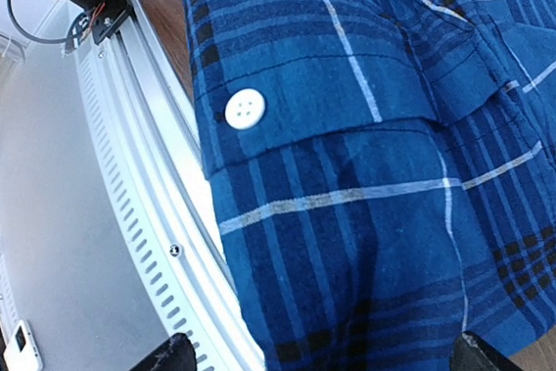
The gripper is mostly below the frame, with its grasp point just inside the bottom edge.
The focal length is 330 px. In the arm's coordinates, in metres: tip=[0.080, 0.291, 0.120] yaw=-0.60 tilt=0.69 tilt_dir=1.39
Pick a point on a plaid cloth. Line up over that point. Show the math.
Plaid cloth: at (492, 194)
Going straight down, the gripper lands at: (380, 302)
Gap right in the picture ≈ 0.066 m
Gap up in the picture ≈ 0.057 m
Picture right, in the arm's axes = (cos(yaw), sin(yaw)) = (cos(-0.60), sin(-0.60)) = (0.825, -0.565)
Picture up, in the arm's axes = (-sin(yaw), cos(yaw)) = (0.565, 0.825)
Move = gap right × picture right + gap up × picture up = 0.066 × (0.825, -0.565) + 0.057 × (0.565, 0.825) = (0.087, 0.010) m
New position = tip + move = (0.080, 0.291) + (0.087, 0.010) = (0.167, 0.301) m
Distance to move = √(0.087² + 0.010²) = 0.088 m
Lined up to begin with (within 0.02 m)? 0.088 ≥ 0.02, so no
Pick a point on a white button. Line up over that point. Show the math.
White button: at (245, 113)
Going straight down, the gripper lands at: (380, 302)
Gap right in the picture ≈ -0.015 m
Gap up in the picture ≈ 0.073 m
Picture right, in the arm's axes = (cos(yaw), sin(yaw)) = (cos(-0.60), sin(-0.60)) = (0.825, -0.565)
Picture up, in the arm's axes = (-sin(yaw), cos(yaw)) = (0.565, 0.825)
Move = gap right × picture right + gap up × picture up = -0.015 × (0.825, -0.565) + 0.073 × (0.565, 0.825) = (0.029, 0.069) m
New position = tip + move = (0.080, 0.291) + (0.029, 0.069) = (0.109, 0.360) m
Distance to move = √(0.029² + 0.069²) = 0.075 m
Lined up to begin with (within 0.02 m)? 0.075 ≥ 0.02, so no
